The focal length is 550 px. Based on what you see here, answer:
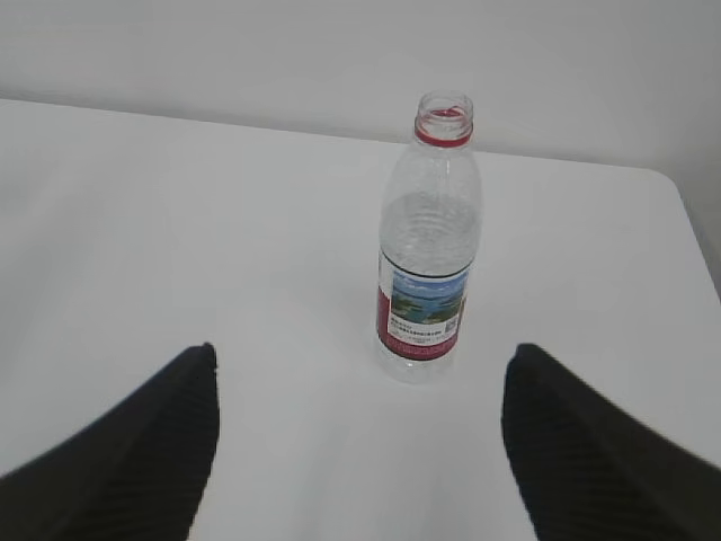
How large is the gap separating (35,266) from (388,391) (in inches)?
13.24

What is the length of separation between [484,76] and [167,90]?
377 millimetres

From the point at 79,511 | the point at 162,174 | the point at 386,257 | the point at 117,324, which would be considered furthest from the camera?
the point at 162,174

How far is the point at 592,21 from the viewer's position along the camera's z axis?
0.54m

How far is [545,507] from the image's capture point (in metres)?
0.10

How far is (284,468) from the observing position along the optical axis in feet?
1.23

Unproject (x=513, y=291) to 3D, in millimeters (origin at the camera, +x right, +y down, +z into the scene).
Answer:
(133, 37, 490)

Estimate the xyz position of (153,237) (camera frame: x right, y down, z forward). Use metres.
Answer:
(-0.199, -0.012, 0.528)

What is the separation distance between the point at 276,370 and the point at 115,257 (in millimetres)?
198

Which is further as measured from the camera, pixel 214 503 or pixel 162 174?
pixel 162 174

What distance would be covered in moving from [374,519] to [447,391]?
0.11 m

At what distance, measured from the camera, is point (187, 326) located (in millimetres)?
456

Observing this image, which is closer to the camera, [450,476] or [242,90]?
[450,476]

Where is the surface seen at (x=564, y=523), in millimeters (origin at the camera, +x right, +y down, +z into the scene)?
(33, 44, 90)

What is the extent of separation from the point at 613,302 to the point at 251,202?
355 millimetres

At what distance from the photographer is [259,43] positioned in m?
0.61

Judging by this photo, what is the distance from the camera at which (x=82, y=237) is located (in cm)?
52.6

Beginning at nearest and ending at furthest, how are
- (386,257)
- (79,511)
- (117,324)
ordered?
(79,511) < (386,257) < (117,324)

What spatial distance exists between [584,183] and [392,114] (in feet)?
0.74

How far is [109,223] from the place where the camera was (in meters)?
0.54

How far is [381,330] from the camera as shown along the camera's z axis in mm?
402

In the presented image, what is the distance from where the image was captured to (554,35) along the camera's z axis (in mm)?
550

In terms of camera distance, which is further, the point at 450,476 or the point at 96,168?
the point at 96,168
